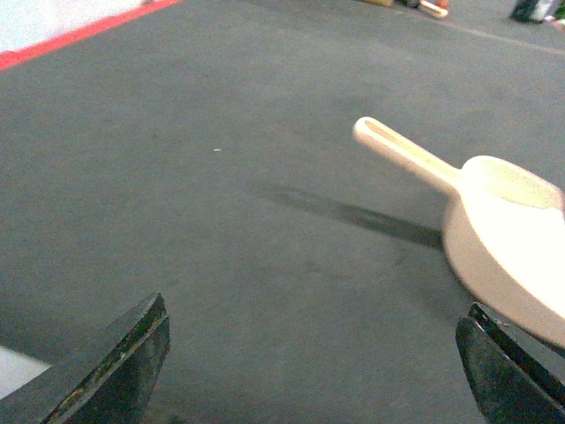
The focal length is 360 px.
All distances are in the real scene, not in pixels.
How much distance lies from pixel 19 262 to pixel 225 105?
0.355 meters

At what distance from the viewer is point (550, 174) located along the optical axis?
552mm

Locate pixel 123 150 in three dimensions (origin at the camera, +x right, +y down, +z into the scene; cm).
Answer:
(-20.4, -8.4, 42.9)

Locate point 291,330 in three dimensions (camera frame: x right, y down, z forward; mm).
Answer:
(0, 91, 291)

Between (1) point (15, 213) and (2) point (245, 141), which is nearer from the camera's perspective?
(1) point (15, 213)

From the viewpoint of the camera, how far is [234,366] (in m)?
0.264

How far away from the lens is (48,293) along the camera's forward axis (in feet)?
0.930

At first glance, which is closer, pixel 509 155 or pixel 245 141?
pixel 245 141

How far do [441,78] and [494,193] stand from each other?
18.47 inches

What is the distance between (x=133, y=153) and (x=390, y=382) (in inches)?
14.63

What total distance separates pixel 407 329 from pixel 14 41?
764 millimetres

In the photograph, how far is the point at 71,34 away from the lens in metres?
0.672

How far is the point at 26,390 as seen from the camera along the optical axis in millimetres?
64

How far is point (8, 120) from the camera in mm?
440

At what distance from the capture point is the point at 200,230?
353 mm

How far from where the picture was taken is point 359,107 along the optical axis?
0.623m

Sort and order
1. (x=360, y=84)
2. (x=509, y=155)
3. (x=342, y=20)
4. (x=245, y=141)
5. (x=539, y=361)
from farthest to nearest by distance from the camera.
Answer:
1. (x=342, y=20)
2. (x=360, y=84)
3. (x=509, y=155)
4. (x=245, y=141)
5. (x=539, y=361)

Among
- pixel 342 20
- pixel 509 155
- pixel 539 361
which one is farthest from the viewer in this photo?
pixel 342 20

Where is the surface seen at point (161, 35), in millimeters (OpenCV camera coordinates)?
(-268, -382, 731)

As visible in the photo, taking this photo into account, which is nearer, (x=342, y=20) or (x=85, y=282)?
(x=85, y=282)

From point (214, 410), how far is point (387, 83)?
2.257 ft

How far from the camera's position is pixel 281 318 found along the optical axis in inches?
11.71

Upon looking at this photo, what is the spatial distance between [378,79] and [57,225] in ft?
2.108
